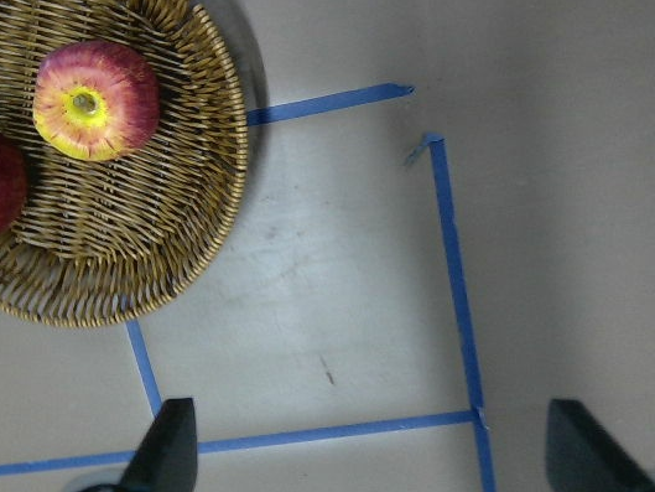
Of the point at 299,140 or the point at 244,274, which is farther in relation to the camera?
the point at 244,274

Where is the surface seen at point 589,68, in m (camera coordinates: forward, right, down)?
(0.347, 0.158, -0.107)

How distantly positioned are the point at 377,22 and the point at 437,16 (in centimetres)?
3.6

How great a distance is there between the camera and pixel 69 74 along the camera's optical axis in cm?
31.7

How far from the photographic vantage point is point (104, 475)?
0.464 meters

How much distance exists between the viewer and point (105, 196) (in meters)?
0.385

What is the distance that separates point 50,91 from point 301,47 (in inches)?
5.83

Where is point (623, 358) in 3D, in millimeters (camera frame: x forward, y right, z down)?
(407, 206, 78)

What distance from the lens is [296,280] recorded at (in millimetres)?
403

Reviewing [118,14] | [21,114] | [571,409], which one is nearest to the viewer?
[571,409]

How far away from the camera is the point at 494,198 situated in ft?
1.234

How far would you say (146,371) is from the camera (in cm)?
43.4

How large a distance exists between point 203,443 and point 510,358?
0.238 m

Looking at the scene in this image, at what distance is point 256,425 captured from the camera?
1.450 ft

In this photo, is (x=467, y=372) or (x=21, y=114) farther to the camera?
(x=467, y=372)

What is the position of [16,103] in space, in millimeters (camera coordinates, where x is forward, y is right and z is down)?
(369, -202, -93)

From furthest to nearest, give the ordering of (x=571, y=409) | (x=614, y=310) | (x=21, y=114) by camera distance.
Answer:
(x=614, y=310) > (x=21, y=114) > (x=571, y=409)

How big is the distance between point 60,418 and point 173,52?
295 millimetres

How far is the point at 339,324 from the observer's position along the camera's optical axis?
41.1 cm

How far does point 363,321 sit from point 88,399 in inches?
8.72

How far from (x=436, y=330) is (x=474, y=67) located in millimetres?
178

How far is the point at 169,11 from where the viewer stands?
33.5 centimetres

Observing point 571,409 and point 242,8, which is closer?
point 571,409
